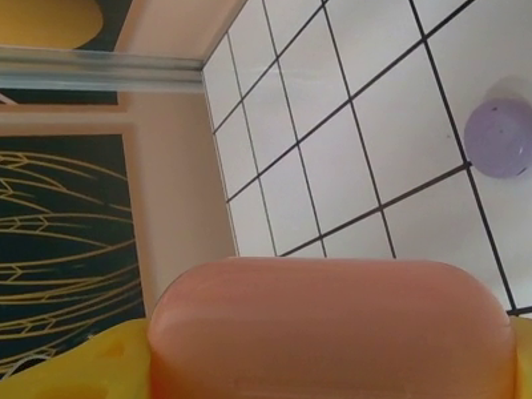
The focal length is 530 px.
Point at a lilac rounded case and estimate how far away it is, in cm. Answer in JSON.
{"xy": [503, 136], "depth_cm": 31.1}
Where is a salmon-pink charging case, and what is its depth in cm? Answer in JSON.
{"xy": [333, 369], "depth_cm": 7.5}
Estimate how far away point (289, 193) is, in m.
0.56
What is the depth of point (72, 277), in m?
0.64
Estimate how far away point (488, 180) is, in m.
0.34
